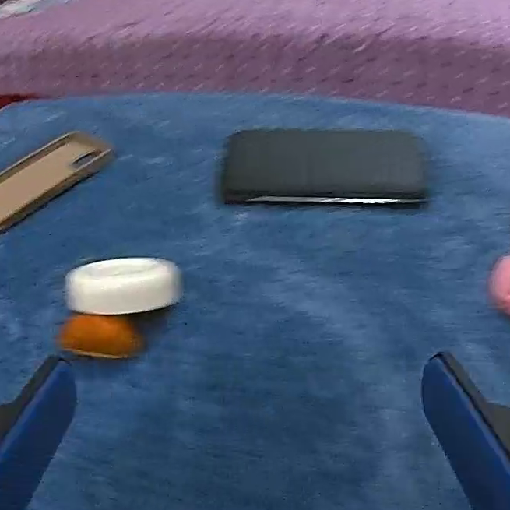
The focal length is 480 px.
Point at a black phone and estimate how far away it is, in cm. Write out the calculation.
Location: (321, 176)
Opposite edges: (220, 166), (429, 168)
Size in pixels = √((429 - 220)² + (168 - 166)²) = 209 px
Physical size ≈ 15.4 cm
Distance from the camera = focal length × physical size / size in pixels = 480 × 15.4 / 209 = 35.4 cm
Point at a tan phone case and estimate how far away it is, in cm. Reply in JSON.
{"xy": [26, 197], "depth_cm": 36.8}
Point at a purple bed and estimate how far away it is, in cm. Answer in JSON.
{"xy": [321, 29], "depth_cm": 90.7}
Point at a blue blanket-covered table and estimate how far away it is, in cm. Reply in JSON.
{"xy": [283, 490], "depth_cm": 17.6}
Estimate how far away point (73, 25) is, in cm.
114.0
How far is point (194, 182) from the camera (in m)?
0.366
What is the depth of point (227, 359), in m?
0.237
